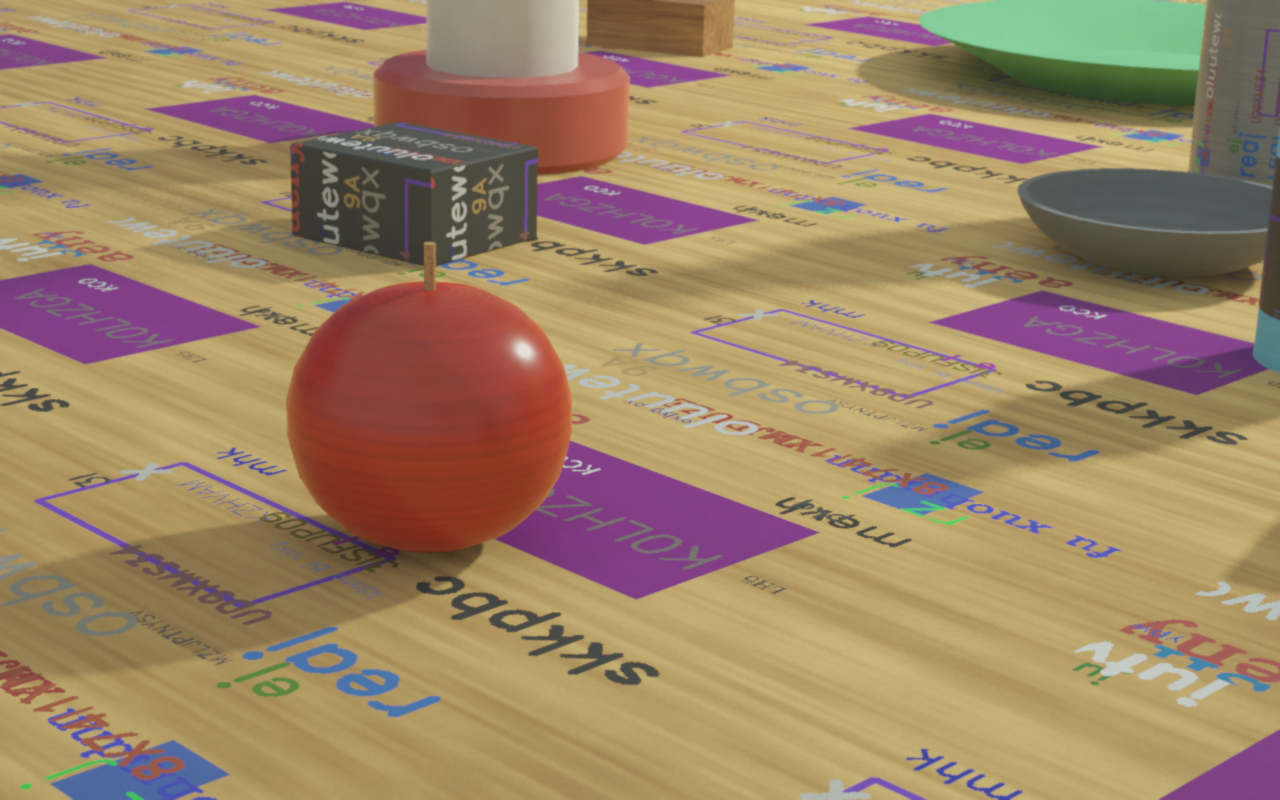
Of the box @ (414, 192) and the plate @ (1084, 40), the camera is farther from the plate.
The bowl @ (1153, 210) appears at a camera distance of 786 mm.
Of the spot at (975, 28) and the spot at (1103, 200), the one with the larger depth is the spot at (975, 28).
The spot at (219, 108) sits 971 mm from the camera.
The straight-line distance between the bowl @ (1153, 210) and the plate @ (1084, 40) is 415 mm.
In this image, the depth of the spot at (487, 412) is roughly 458 mm.
The spot at (830, 184) lies at roughly 856 mm from the camera.
The range from the camera to the spot at (375, 408) is 456 mm.
